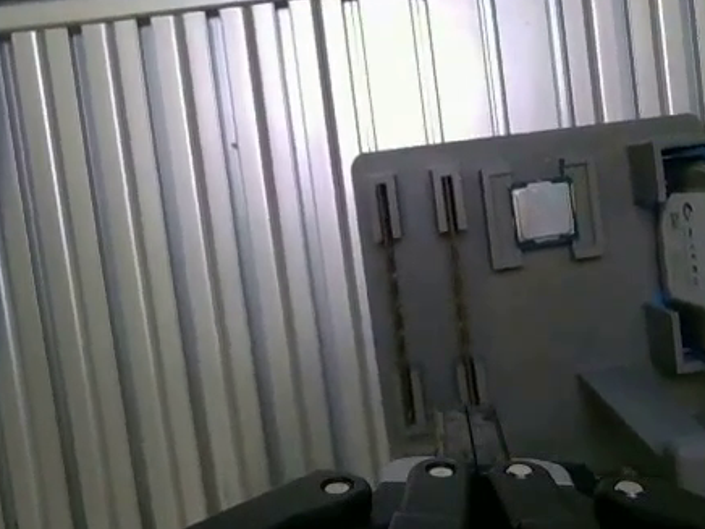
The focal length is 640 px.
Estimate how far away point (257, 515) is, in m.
0.10
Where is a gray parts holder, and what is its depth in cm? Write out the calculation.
Position in the image: (510, 246)
Edges: (376, 353), (673, 315)
Apparent size = √((673 − 376)² + (353 − 315)²) = 299 px
True size ≈ 16.6 cm
Depth = focal length × true size ÷ apparent size = 640 × 16.6 ÷ 299 = 35.5 cm
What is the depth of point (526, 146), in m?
0.37
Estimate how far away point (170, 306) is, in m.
0.37
